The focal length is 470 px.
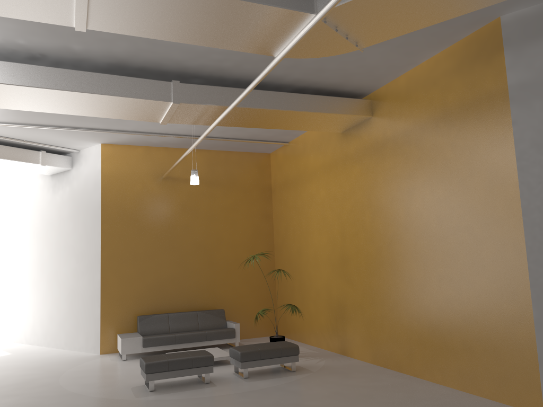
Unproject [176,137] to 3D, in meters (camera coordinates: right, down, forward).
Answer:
(-1.99, -1.39, 9.89)

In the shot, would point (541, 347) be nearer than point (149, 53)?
Yes

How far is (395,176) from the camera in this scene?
730 centimetres

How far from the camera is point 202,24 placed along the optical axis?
184 inches

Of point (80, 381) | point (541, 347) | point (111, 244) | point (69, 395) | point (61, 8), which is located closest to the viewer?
point (61, 8)

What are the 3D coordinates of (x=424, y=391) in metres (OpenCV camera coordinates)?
(1.97, 2.43, 6.06)

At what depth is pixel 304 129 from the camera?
8.35 m

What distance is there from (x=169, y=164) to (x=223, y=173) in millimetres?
1308

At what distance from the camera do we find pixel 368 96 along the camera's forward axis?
800cm

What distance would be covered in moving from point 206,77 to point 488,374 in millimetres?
5469

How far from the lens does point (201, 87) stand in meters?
6.75

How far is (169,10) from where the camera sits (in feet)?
14.4

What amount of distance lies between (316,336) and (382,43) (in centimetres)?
593

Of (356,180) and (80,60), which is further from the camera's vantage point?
(356,180)

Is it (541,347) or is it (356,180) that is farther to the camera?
(356,180)

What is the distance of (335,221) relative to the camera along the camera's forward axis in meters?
8.93

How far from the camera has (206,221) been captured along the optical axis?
11.0m

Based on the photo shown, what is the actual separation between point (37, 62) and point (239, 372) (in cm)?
541

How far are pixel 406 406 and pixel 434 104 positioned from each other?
13.0 ft

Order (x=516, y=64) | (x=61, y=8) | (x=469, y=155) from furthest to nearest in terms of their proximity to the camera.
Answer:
1. (x=469, y=155)
2. (x=516, y=64)
3. (x=61, y=8)

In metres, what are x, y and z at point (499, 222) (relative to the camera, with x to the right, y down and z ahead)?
(2.68, 0.23, 5.52)

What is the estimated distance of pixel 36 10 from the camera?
4.31 m

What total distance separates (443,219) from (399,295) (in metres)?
1.49
